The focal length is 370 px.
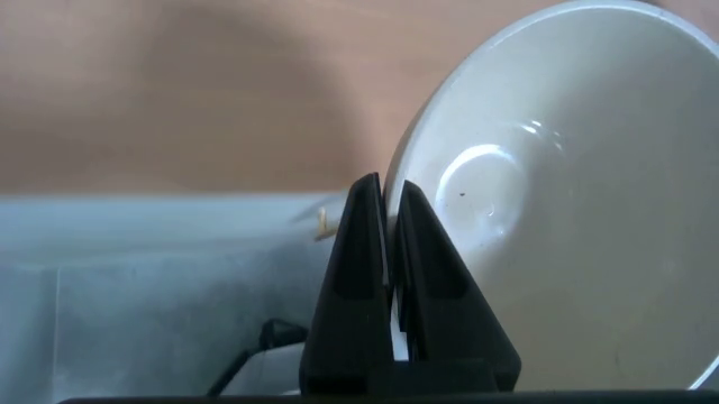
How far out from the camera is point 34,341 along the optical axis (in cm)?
63.8

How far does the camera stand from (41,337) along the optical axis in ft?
2.21

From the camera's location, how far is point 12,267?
0.56 metres

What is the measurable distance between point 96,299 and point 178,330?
0.604ft

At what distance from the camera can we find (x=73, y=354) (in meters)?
0.76

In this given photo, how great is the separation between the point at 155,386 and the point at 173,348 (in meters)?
0.09

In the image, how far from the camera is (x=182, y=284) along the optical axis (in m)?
0.87

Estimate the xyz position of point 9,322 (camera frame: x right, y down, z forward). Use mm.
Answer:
(-526, 176, 545)

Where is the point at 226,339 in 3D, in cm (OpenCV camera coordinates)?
(-32.5, 32.7, 89.4)

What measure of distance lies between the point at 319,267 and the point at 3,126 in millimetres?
894

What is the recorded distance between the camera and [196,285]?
88.2cm

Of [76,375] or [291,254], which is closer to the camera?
[76,375]

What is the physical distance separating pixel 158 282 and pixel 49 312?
200 mm

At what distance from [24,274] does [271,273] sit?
0.50 m

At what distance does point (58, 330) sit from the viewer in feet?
2.46

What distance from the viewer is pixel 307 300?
3.298 ft

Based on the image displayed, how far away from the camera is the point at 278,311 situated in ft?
3.15

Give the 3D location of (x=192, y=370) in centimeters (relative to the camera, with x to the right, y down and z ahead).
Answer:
(-38.9, 38.5, 84.9)

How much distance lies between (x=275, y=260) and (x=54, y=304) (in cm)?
47.3
